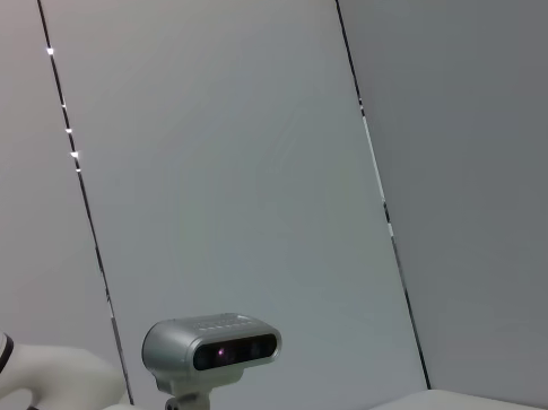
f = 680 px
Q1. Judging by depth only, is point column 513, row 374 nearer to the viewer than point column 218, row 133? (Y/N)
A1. Y

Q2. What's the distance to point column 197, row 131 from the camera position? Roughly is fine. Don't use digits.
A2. Nine hundred forty millimetres

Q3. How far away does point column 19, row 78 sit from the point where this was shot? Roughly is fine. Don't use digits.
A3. Eight hundred eighty-four millimetres

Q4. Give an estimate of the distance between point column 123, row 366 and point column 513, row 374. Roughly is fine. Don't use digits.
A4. Four hundred eighty-five millimetres

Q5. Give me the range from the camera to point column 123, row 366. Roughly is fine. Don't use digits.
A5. Eight hundred eighty millimetres

